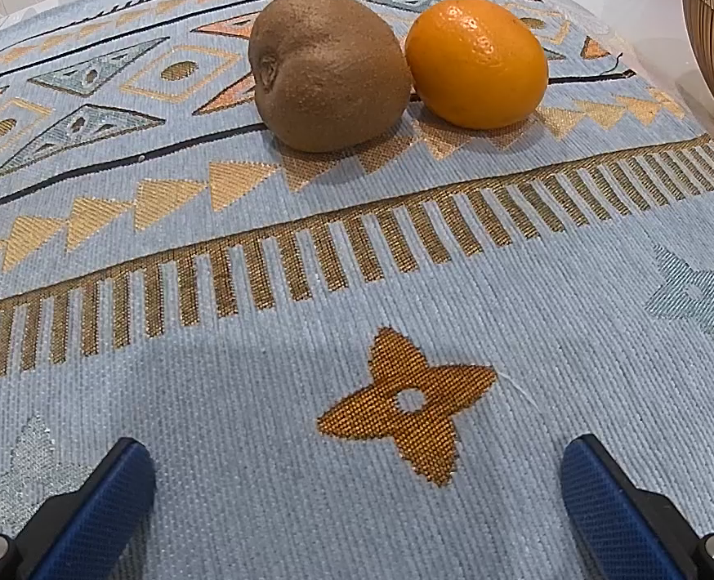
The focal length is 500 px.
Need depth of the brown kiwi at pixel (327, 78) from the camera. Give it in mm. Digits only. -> 148
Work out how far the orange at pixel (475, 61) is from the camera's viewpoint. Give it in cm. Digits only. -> 16.2
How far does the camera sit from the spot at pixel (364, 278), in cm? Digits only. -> 14.3
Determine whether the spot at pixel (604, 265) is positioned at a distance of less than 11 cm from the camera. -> No.
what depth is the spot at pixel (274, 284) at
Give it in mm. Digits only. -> 142
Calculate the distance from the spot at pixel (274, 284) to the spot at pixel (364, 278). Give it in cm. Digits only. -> 2.6
